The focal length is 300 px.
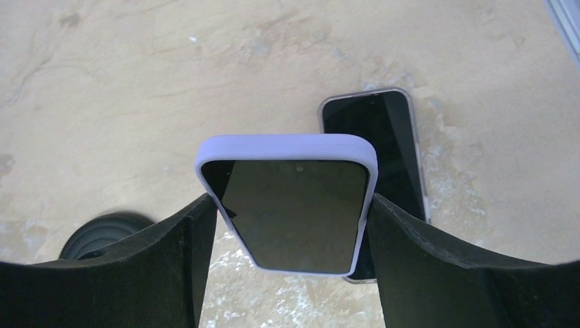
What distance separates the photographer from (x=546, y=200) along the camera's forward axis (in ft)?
0.749

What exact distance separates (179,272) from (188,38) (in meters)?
0.251

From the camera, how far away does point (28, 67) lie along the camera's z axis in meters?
0.300

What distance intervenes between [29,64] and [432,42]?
1.286 ft

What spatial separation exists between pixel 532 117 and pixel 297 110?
0.621ft

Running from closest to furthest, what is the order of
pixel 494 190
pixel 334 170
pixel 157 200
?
pixel 334 170
pixel 494 190
pixel 157 200

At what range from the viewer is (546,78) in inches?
9.27

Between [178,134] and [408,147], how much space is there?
0.660 feet

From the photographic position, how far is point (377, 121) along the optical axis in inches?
9.44

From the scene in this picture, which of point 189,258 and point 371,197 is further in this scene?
point 371,197

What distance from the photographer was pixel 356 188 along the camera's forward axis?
0.121 m

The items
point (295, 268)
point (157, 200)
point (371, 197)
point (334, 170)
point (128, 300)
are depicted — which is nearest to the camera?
point (128, 300)

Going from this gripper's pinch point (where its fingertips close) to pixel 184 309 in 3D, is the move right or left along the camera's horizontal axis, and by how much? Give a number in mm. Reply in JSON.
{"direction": "left", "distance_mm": 35}

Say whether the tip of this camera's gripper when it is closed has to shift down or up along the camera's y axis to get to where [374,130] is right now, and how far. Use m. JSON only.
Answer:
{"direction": "up", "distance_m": 0.046}

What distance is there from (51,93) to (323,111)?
0.274 metres

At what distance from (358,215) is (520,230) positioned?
173 millimetres

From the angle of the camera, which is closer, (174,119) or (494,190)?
(494,190)

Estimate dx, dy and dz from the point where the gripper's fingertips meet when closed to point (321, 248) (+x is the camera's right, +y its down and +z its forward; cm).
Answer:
(1.7, 3.1, 2.2)

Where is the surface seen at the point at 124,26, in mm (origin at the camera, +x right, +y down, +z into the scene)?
(-169, -141, 290)

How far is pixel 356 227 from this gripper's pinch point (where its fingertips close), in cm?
3.5

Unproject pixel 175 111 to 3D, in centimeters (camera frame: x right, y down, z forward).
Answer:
(-11.2, -5.4, 27.5)

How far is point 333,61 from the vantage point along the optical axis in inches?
10.21

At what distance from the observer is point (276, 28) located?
0.881 ft

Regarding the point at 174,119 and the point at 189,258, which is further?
the point at 174,119

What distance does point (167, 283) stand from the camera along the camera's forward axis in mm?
85

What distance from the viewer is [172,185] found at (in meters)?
0.269

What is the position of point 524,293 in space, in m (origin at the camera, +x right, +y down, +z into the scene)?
(0.038, 0.021, 0.049)
